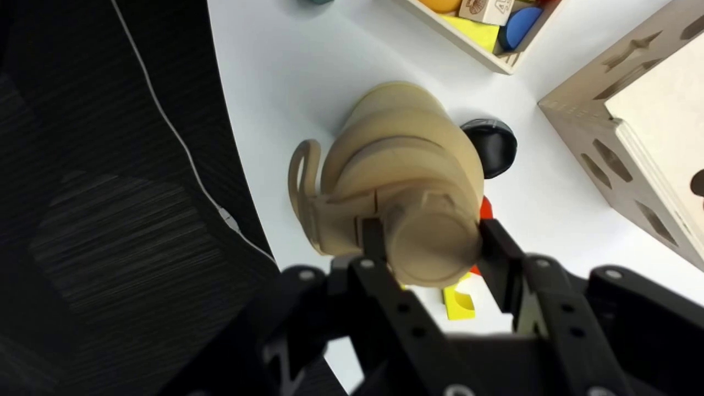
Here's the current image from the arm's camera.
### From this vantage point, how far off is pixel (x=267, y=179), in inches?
16.3

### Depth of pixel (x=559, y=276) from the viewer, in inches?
4.7

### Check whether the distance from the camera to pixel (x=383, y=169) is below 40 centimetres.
yep

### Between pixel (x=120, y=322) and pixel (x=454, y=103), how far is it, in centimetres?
130.9

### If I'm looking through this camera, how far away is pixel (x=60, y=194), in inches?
44.8

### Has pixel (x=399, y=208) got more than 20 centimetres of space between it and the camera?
nope

